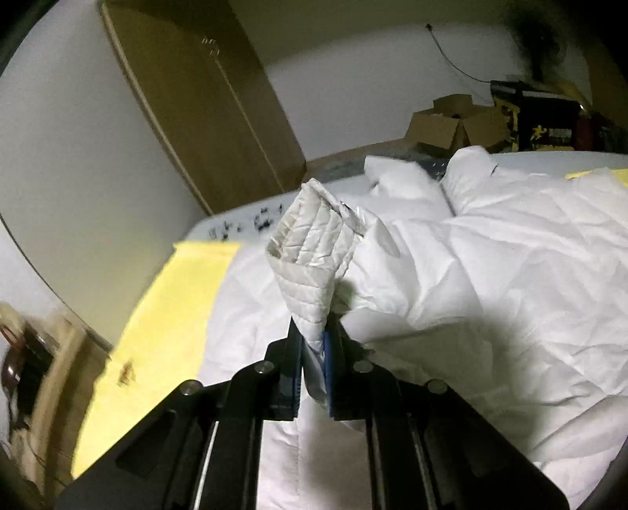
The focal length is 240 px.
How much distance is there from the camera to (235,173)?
0.881 metres

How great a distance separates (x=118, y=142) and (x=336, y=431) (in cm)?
71.5

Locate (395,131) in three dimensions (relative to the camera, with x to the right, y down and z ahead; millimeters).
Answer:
(560, -845, 1348)

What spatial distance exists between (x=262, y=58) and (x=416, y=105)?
103.7 centimetres

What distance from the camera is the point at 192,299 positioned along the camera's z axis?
1.194ft

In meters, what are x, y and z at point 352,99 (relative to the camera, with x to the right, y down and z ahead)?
(0.266, -1.015, 1.268)

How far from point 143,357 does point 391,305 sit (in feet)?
1.278

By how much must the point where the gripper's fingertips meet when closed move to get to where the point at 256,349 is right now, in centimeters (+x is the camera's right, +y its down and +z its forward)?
(-5.0, 4.4, 7.3)

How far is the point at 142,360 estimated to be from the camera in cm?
30.0

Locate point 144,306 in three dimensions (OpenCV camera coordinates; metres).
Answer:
(-0.357, 0.099, 0.423)

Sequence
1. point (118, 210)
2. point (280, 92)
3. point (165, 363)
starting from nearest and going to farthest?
point (165, 363) < point (118, 210) < point (280, 92)

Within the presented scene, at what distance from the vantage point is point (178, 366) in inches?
10.48

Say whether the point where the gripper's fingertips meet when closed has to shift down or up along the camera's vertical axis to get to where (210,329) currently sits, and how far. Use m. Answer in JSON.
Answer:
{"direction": "down", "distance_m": 0.040}

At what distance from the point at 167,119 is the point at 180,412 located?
0.823 meters

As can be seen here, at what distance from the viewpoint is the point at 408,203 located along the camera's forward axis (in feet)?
0.839

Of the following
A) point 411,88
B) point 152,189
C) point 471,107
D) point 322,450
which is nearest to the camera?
point 322,450

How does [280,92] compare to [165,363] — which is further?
[280,92]

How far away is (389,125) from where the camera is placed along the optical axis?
1332mm

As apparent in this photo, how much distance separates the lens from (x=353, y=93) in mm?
1235

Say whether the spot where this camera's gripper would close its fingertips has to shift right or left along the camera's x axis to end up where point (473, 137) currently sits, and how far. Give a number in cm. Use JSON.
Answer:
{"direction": "right", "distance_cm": 73.1}

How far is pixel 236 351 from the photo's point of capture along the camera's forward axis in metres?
0.206

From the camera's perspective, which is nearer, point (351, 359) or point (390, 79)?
point (351, 359)

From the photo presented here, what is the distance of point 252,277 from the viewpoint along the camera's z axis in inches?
10.89

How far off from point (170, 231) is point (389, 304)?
622 mm

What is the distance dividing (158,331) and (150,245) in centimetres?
27.4

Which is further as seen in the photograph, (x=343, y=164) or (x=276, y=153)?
(x=343, y=164)

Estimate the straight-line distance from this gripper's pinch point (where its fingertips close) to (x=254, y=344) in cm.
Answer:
10.2
